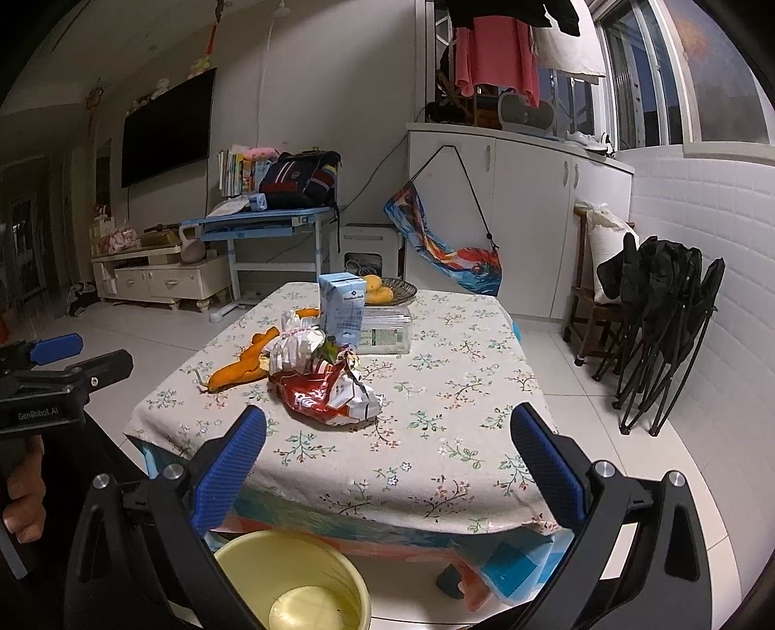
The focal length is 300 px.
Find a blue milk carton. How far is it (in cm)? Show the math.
Pixel: (342, 310)
Endpoints: (320, 311), (363, 311)
Span in the image = 363 - 320 = 43 px
Actual span ~ 5.0 cm
Distance = focal length * actual span / span in the image = 300 * 5.0 / 43 = 34.9 cm
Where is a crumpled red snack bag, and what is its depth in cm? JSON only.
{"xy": [329, 394], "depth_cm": 28.2}
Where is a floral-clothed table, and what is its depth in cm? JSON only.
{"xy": [436, 436], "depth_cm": 27.0}
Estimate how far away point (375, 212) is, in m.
1.567
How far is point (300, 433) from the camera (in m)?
0.269
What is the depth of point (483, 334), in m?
0.473
